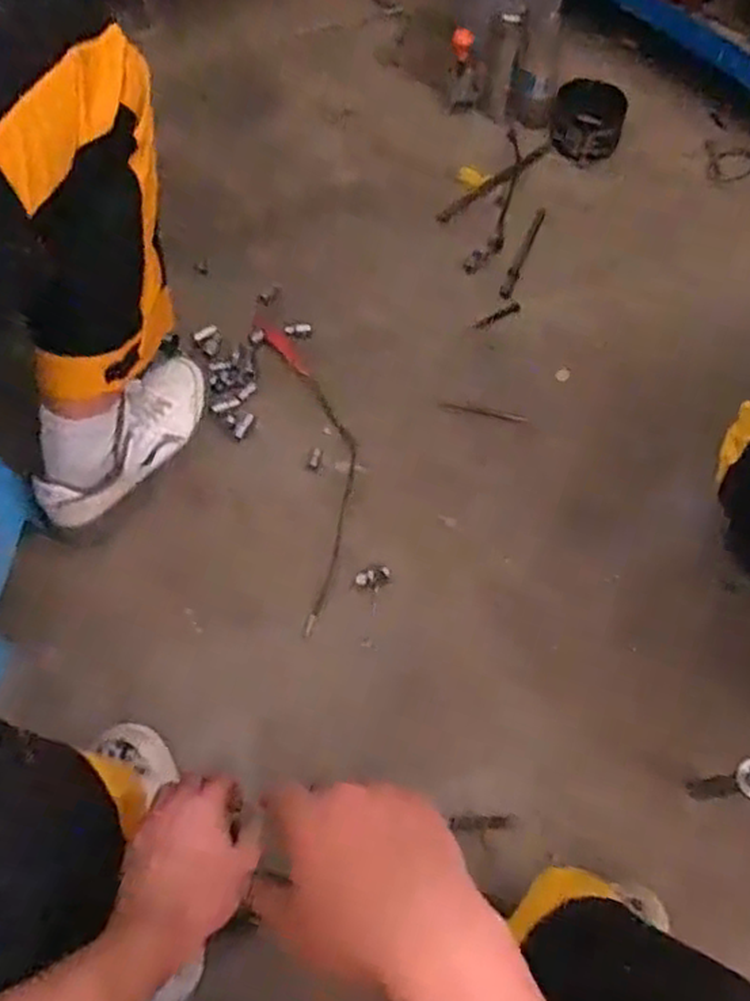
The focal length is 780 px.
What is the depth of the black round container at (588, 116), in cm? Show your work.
Edges: (585, 77), (585, 165)
True size ~ 15.9 cm
Size in pixels = 165 - 77 = 88 px
Distance = focal length * true size / size in pixels = 780 * 15.9 / 88 = 140.9 cm
